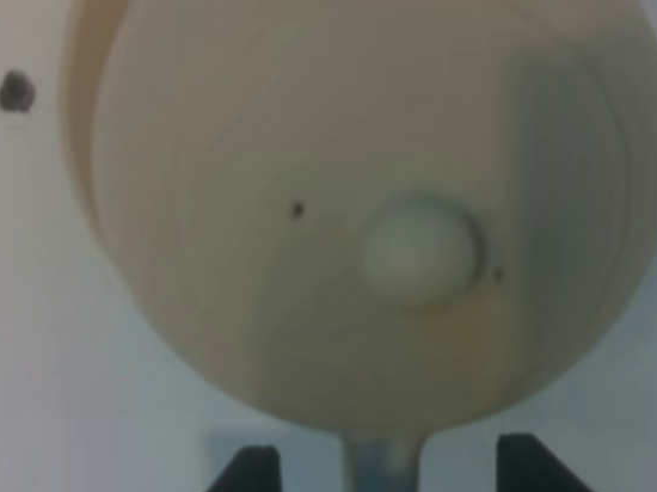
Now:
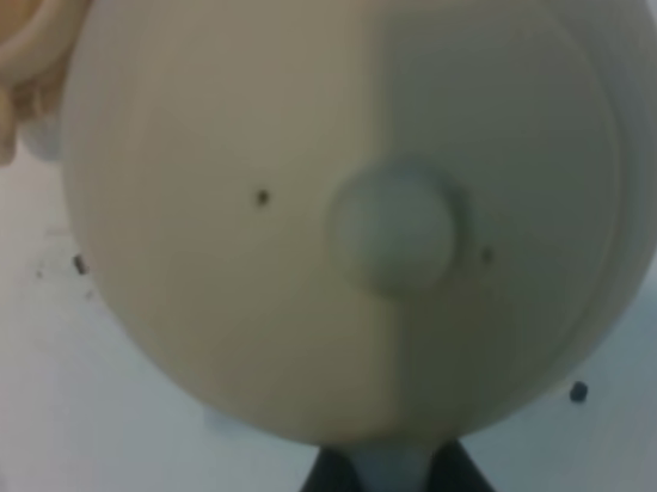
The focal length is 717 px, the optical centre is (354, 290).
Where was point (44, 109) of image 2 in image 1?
out of view
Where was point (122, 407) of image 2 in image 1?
out of view
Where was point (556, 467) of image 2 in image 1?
out of view
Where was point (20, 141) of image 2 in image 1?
out of view
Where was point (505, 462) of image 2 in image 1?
out of view
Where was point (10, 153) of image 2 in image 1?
out of view
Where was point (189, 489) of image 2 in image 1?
out of view
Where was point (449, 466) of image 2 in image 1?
on the gripper
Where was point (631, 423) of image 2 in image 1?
out of view
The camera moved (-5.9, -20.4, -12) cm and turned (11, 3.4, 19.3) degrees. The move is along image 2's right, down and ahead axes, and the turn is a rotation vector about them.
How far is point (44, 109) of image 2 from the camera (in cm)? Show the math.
In image 1: out of view, so can't triangulate
Depth ≈ 19.0 cm
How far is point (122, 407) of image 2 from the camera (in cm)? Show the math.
In image 1: out of view, so can't triangulate
Depth ≈ 20.9 cm
